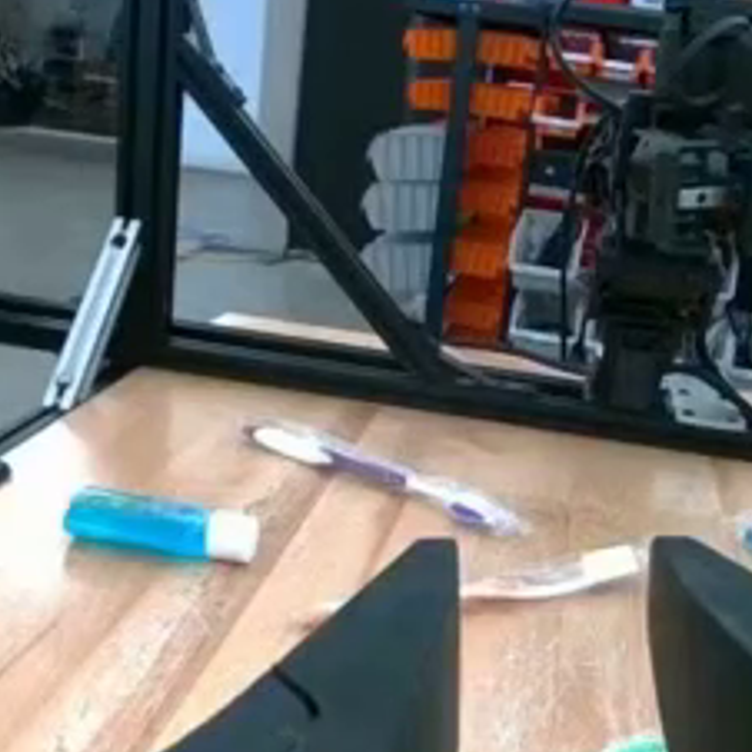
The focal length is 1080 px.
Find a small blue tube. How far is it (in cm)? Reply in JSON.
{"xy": [171, 527], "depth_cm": 51.5}
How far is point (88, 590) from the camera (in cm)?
47.7
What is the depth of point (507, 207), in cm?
285.1
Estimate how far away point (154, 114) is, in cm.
73.9
